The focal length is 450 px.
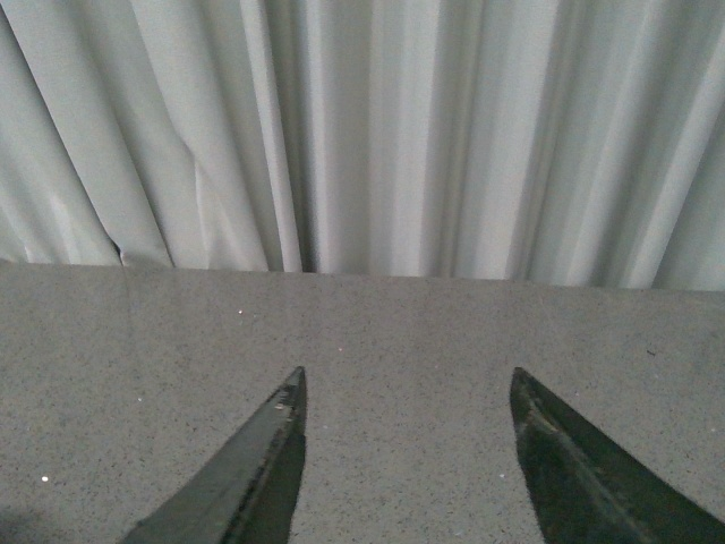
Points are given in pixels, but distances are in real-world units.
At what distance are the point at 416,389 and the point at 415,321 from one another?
12.4 centimetres

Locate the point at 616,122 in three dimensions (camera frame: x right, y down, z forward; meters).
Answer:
(0.317, -0.193, 0.558)

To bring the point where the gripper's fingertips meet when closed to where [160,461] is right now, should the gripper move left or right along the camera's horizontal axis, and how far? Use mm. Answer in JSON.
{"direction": "left", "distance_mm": 189}

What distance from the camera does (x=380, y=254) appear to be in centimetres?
72.1

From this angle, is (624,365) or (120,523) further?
(624,365)

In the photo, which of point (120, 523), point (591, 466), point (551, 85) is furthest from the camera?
point (551, 85)

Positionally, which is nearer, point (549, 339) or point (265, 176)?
point (549, 339)

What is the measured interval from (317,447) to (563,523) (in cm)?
36.1

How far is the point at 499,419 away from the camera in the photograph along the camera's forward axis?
0.44 meters

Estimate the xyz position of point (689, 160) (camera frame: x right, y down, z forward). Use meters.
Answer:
(0.415, -0.149, 0.567)

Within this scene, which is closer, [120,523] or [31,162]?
[120,523]

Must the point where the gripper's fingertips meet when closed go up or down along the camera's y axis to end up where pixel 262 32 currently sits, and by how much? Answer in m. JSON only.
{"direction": "up", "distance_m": 0.308}

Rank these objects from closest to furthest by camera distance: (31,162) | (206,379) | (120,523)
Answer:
(120,523) < (206,379) < (31,162)

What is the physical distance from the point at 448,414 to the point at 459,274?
12.60 inches

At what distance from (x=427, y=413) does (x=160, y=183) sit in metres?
0.50

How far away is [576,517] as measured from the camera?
7.5 cm

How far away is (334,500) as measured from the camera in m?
0.37

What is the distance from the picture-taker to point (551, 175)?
640mm

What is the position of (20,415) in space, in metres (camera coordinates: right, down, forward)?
(-0.344, 0.139, 0.449)

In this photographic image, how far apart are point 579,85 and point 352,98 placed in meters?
0.29

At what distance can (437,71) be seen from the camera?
54.2 cm

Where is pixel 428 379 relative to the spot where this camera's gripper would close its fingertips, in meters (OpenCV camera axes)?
(0.064, 0.088, 0.392)

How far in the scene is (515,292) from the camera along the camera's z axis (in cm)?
65.0

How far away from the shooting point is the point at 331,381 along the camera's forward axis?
1.604 ft

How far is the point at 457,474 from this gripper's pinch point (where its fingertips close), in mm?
333

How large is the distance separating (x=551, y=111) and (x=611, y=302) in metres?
0.28

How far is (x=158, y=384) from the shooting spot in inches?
19.10
